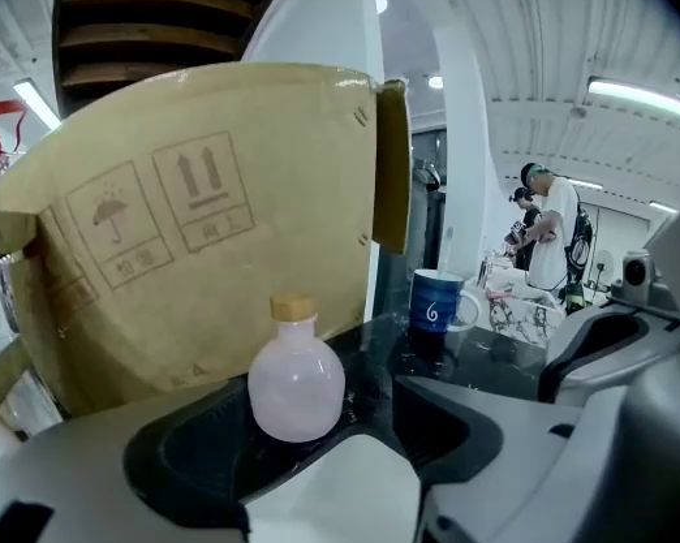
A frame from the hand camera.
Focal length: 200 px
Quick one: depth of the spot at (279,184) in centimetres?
13.5
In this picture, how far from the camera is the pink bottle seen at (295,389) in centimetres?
11.2
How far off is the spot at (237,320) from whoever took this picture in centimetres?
15.4
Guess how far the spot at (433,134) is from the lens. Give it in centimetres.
391.1
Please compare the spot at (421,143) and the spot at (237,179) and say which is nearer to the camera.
spot at (237,179)
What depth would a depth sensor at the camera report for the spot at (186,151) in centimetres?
8.8
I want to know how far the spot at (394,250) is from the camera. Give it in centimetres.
35.8
